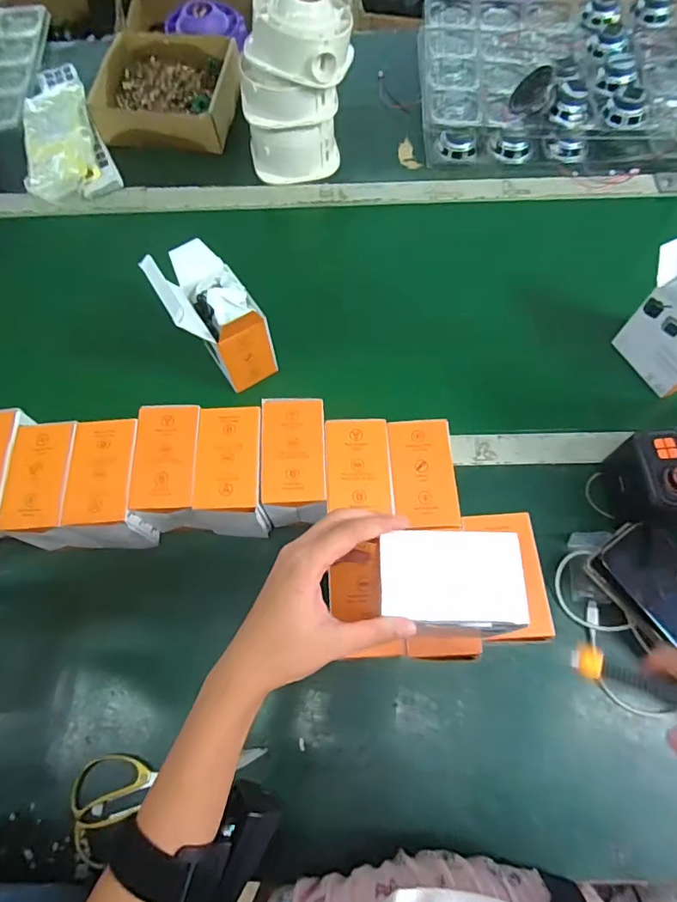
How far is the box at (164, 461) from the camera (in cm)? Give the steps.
Edge pixels: (171, 406), (160, 533)
True size: about 13.9 cm
Apparent size = sqrt((171 - 160)^2 + (533 - 406)^2) = 127 px
Focal length: about 500 px
Depth = focal length * true size / apparent size = 500 * 13.9 / 127 = 54.7 cm
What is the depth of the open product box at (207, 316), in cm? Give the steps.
Edge pixels: (171, 250), (262, 381)
True size: about 19.3 cm
Apparent size = sqrt((262 - 171)^2 + (381 - 250)^2) = 160 px
Depth = focal length * true size / apparent size = 500 * 19.3 / 160 = 60.3 cm
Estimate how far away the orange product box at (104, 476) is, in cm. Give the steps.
Edge pixels: (110, 420), (110, 548)
True size: about 13.6 cm
Apparent size = 548 - 420 = 128 px
Depth = focal length * true size / apparent size = 500 * 13.6 / 128 = 53.1 cm
